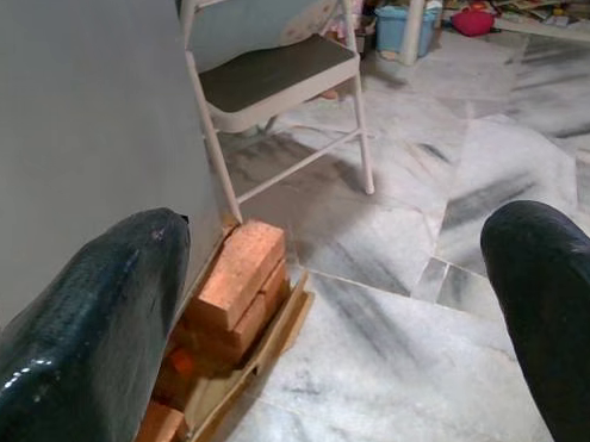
depth from camera for point (466, 388) 89.8 centimetres.
How far back is point (304, 35) relative to point (56, 151), as seen by the camera? 57.6 centimetres.
I want to know how far point (348, 39) is from the camera. 106.0 centimetres.
Can you tell how far point (322, 355) is from the camera? 95.2 centimetres.
What distance separates point (35, 82) from the camera? 42.5 centimetres.
How far is point (87, 35) from where the picture was taken? 47.3 centimetres.
